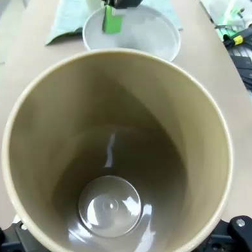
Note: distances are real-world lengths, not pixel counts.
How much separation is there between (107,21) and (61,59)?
31.6 cm

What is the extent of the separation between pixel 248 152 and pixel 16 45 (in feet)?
2.16

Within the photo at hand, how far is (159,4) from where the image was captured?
0.66 meters

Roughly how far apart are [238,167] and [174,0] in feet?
1.87

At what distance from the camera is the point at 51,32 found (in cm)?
61.1

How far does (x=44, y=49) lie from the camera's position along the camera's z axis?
583 millimetres

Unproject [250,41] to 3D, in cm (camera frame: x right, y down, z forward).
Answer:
(48.4, -32.7, 77.5)

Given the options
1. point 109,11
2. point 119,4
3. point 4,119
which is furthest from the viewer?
point 4,119

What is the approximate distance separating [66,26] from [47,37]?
65 millimetres

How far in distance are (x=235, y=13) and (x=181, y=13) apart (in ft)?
1.14

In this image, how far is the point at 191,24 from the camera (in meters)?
0.61

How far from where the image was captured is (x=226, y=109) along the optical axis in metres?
0.46

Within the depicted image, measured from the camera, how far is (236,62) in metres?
0.70

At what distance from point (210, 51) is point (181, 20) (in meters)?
0.15

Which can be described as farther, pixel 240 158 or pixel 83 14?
pixel 83 14

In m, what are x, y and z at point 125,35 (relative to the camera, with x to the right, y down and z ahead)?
(-0.001, -0.122, 0.299)

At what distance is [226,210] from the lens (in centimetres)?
36.3

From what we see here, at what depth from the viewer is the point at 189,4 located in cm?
66.5

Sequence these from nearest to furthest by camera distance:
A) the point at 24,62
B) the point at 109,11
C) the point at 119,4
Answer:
the point at 119,4
the point at 109,11
the point at 24,62

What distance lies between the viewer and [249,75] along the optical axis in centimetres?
67.5

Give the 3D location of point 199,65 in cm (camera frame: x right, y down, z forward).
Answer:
(17.6, -14.3, 52.7)

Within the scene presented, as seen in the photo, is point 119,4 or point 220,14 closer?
point 119,4

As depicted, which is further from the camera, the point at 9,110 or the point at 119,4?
the point at 9,110
